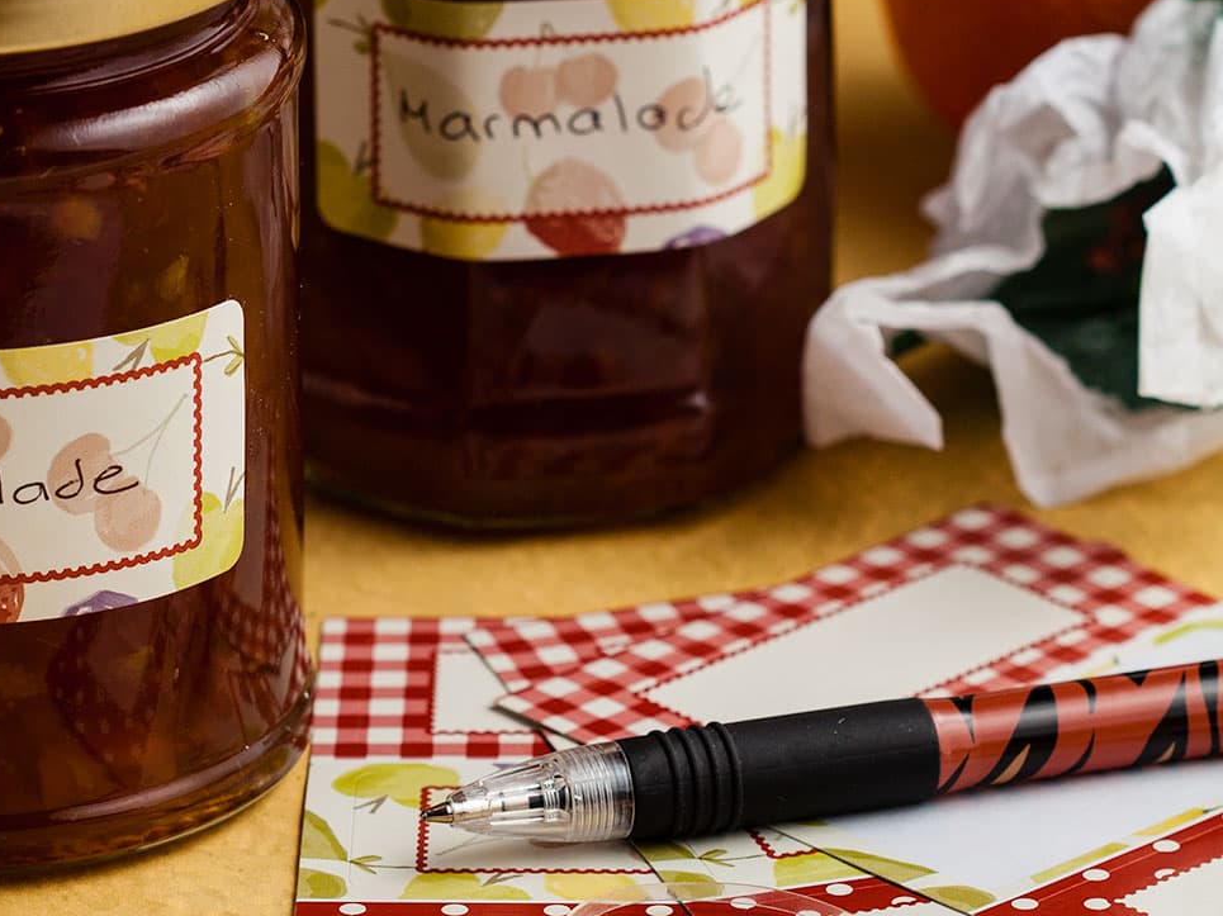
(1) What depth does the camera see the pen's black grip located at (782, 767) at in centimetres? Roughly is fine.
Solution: roughly 40 cm
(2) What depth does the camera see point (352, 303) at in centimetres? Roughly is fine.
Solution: roughly 46 cm
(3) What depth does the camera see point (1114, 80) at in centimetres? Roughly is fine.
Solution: roughly 49 cm
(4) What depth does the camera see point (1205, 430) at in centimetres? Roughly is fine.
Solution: roughly 47 cm
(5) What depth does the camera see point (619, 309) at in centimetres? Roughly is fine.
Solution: roughly 45 cm
